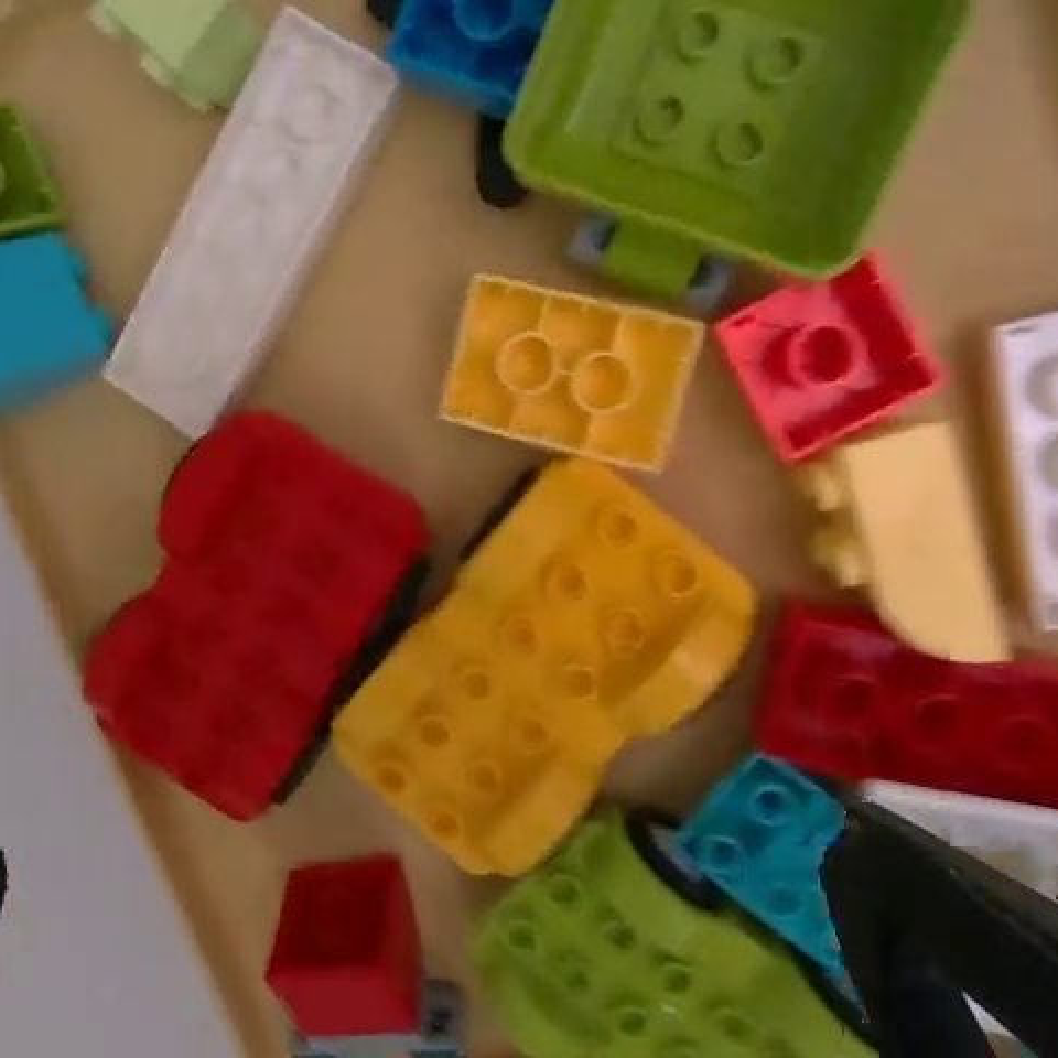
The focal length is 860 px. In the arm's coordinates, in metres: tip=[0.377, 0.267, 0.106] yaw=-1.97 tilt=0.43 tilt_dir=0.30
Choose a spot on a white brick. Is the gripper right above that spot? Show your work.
White brick: pixel (256, 223)
Spot straight below the gripper: (538, 634)
Error right in the image ≈ -0.067 m
Error up in the image ≈ 0.093 m
Image right, in the arm's axes = (cos(yaw), sin(yaw)) = (cos(-1.97), sin(-1.97)) = (-0.389, -0.921)
Image up, in the arm's axes = (-sin(yaw), cos(yaw)) = (0.921, -0.389)
Move = error right × image right + error up × image up = -0.067 × (-0.389, -0.921) + 0.093 × (0.921, -0.389) = (0.112, 0.026) m
Target = tip + move = (0.377, 0.267) + (0.112, 0.026) = (0.489, 0.293) m
Distance to move = √(0.112² + 0.026²) = 0.115 m
Lined up (within 0.02 m)? 0.115 ≥ 0.02, so no
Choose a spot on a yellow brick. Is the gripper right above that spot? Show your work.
Yellow brick: pixel (571, 371)
Spot straight below the gripper: (538, 634)
Error right in the image ≈ 0.006 m
Error up in the image ≈ 0.057 m
Image right, in the arm's axes = (cos(yaw), sin(yaw)) = (cos(-1.97), sin(-1.97)) = (-0.389, -0.921)
Image up, in the arm's axes = (-sin(yaw), cos(yaw)) = (0.921, -0.389)
Move = error right × image right + error up × image up = 0.006 × (-0.389, -0.921) + 0.057 × (0.921, -0.389) = (0.050, -0.028) m
Target = tip + move = (0.377, 0.267) + (0.050, -0.028) = (0.427, 0.239) m
Distance to move = √(0.050² + (-0.028)²) = 0.057 m
Lined up (within 0.02 m)? 0.057 ≥ 0.02, so no
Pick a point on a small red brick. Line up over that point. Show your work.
Small red brick: pixel (827, 358)
Spot straight below the gripper: (538, 634)
Error right in the image ≈ 0.057 m
Error up in the image ≈ 0.060 m
Image right, in the arm's axes = (cos(yaw), sin(yaw)) = (cos(-1.97), sin(-1.97)) = (-0.389, -0.921)
Image up, in the arm's axes = (-sin(yaw), cos(yaw)) = (0.921, -0.389)
Move = error right × image right + error up × image up = 0.057 × (-0.389, -0.921) + 0.060 × (0.921, -0.389) = (0.033, -0.076) m
Target = tip + move = (0.377, 0.267) + (0.033, -0.076) = (0.410, 0.191) m
Distance to move = √(0.033² + (-0.076)²) = 0.083 m
Lined up to begin with (within 0.02 m)? 0.083 ≥ 0.02, so no
